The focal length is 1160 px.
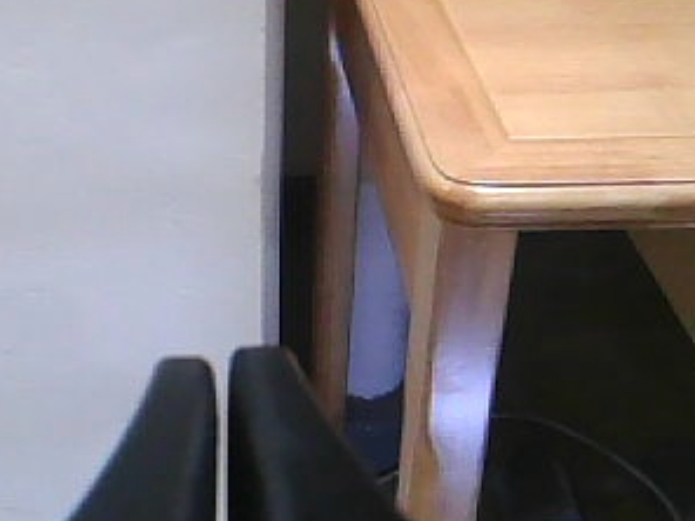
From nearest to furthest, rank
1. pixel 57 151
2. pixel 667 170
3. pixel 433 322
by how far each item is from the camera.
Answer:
pixel 667 170 → pixel 433 322 → pixel 57 151

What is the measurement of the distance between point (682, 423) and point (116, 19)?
98.1 centimetres

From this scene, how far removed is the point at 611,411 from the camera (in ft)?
4.935

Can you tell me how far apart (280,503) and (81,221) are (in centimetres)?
79.5

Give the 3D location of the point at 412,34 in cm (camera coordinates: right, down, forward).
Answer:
(3.7, -12.9, 66.4)

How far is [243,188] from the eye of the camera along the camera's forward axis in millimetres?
859

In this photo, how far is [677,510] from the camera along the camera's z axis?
137.5 cm

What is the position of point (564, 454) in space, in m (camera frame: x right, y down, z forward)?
(0.251, 0.224, 1.442)

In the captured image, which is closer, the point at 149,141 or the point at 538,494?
the point at 149,141

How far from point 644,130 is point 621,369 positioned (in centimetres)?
102.9

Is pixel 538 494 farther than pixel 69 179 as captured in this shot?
Yes

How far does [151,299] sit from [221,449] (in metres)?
0.814

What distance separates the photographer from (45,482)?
100.5cm

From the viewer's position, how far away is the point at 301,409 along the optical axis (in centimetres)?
10.5

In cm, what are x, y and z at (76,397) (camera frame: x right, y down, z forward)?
(-22.2, 11.4, 95.6)

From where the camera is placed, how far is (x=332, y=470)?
9.5cm

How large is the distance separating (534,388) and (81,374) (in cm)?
74.2

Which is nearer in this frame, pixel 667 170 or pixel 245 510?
pixel 245 510

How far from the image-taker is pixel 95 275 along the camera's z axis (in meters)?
0.888

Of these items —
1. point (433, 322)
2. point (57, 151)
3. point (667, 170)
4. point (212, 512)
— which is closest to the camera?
point (212, 512)

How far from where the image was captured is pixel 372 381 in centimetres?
130.9

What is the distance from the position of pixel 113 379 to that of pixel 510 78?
46.9 cm

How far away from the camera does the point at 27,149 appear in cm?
81.8
